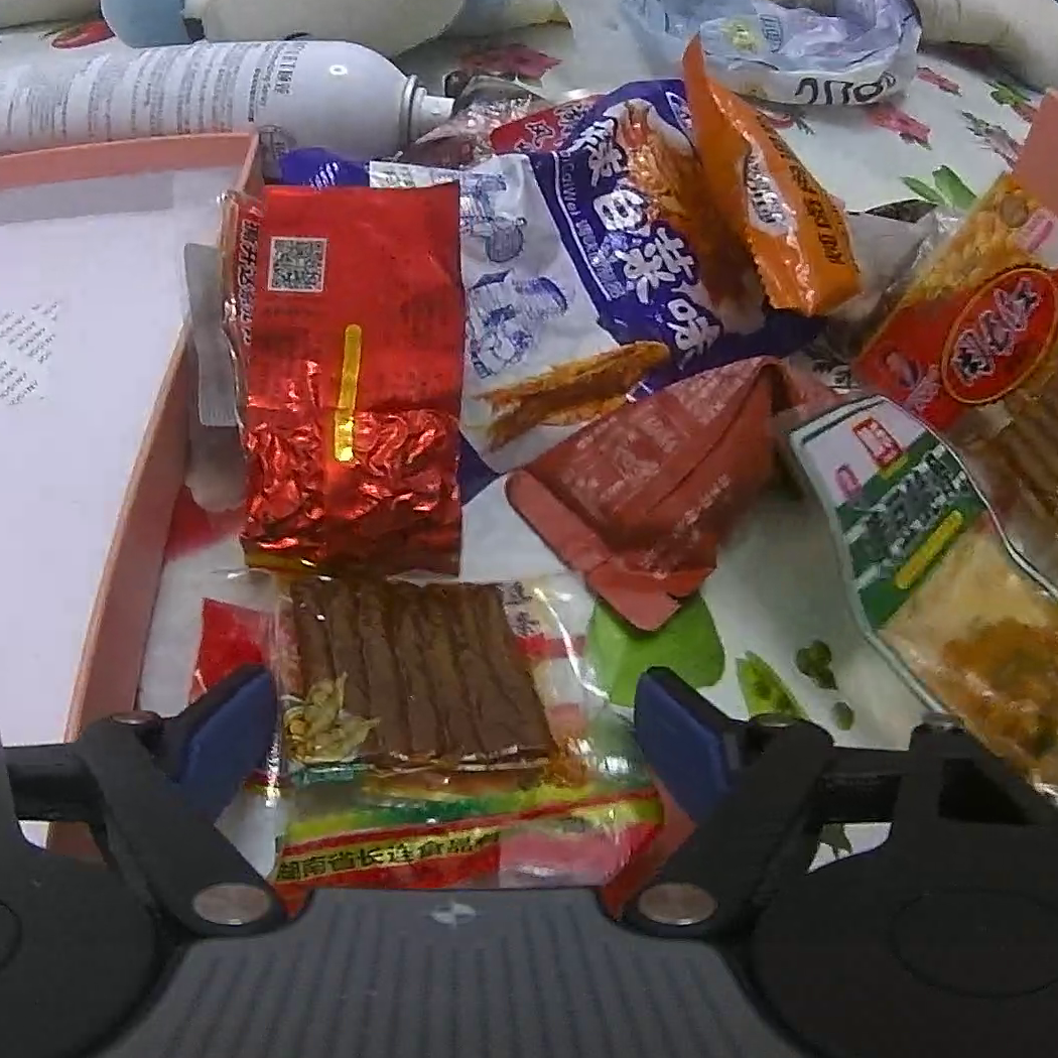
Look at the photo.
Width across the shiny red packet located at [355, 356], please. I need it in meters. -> 0.054
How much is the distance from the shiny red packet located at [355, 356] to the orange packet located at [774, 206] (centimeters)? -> 13.3
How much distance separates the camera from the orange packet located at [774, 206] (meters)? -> 0.202
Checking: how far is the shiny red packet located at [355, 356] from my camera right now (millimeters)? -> 186
